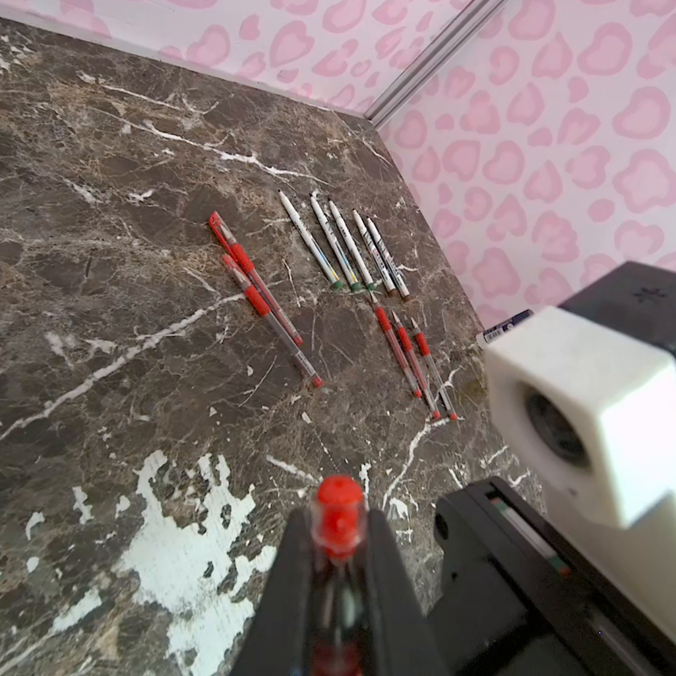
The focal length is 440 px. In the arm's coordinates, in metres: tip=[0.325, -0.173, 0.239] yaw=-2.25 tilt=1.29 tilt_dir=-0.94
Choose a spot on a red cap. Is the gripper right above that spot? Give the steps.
Red cap: pixel (339, 516)
Spot straight below the gripper: (25, 633)
Gap right in the image ≈ -0.012 m, after correcting for the viewing angle (in raw pixels, the point is right of the landing spot)
Gap up in the image ≈ -0.002 m
Image right, in the arm's axes = (cos(yaw), sin(yaw)) = (cos(-2.25), sin(-2.25)) = (-0.628, -0.778)
Image up, in the arm's axes = (-sin(yaw), cos(yaw)) = (0.778, -0.628)
Move = gap right · image right + gap up · image up = -0.012 · (-0.628, -0.778) + (-0.002) · (0.778, -0.628) = (0.006, 0.011) m
New position = tip + move = (0.325, -0.173) + (0.006, 0.011) = (0.331, -0.162) m
Length of the move = √(0.006² + 0.011²) = 0.013 m
Lined up (within 0.02 m)? 0.013 < 0.02, so yes
